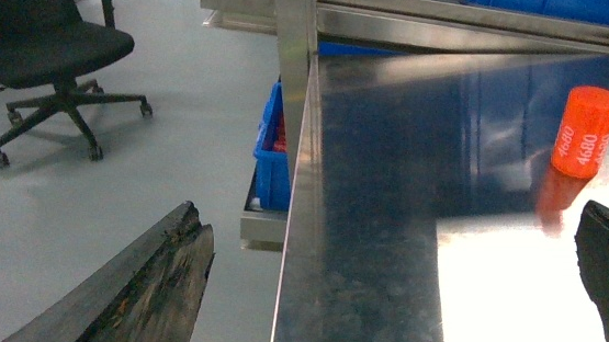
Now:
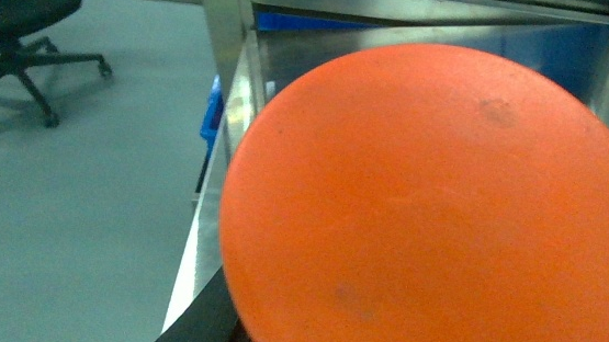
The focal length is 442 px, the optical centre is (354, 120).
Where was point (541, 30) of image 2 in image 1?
[565, 58]
